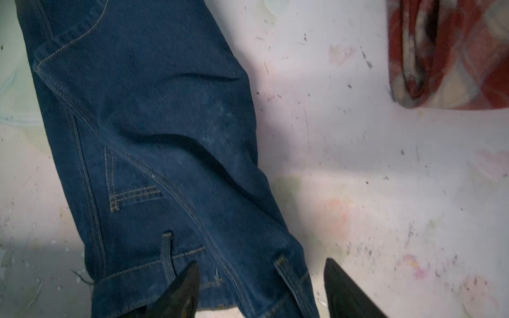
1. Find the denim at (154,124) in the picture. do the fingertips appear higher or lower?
lower
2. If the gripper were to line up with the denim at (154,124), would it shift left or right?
left
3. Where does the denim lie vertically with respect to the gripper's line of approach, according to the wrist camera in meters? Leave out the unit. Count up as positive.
0.039
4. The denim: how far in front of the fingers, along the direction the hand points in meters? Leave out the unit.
0.126
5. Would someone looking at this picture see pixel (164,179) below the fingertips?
no
